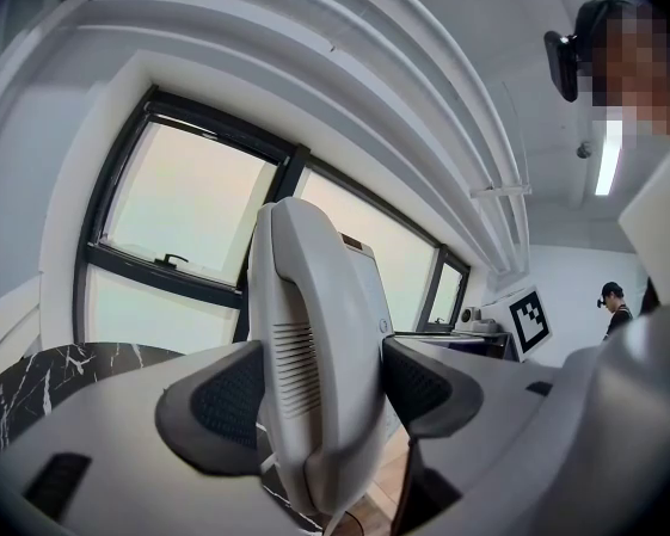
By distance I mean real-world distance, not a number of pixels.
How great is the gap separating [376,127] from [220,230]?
3.280 ft

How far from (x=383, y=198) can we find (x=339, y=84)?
801 millimetres

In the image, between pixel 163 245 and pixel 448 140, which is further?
pixel 448 140

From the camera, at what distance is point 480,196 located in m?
1.03

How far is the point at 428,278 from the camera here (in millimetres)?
1761

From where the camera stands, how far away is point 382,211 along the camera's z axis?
4.332 feet

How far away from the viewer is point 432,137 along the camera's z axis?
772mm

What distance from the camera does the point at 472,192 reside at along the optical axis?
3.506 ft

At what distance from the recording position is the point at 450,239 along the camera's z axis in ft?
5.11

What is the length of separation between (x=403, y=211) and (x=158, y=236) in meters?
1.61

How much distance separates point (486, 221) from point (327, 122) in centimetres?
167.0

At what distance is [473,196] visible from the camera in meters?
1.07

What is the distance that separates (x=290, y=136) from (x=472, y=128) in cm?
94.8

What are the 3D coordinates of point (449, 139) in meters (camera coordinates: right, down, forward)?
(0.613, -0.660, 0.722)

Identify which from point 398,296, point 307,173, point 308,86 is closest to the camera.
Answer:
point 308,86

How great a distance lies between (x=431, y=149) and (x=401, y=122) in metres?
0.26

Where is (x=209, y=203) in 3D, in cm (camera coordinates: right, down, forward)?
(-62.9, -31.6, 75.1)

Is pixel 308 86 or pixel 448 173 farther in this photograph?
pixel 448 173

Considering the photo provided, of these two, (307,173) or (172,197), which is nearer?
(172,197)

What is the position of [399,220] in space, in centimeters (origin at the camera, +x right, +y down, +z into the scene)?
(52.9, -38.4, 139.7)

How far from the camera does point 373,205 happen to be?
1263 millimetres

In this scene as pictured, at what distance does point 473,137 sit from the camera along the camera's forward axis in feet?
2.23

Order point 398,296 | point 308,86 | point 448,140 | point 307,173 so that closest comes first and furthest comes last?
1. point 308,86
2. point 448,140
3. point 307,173
4. point 398,296
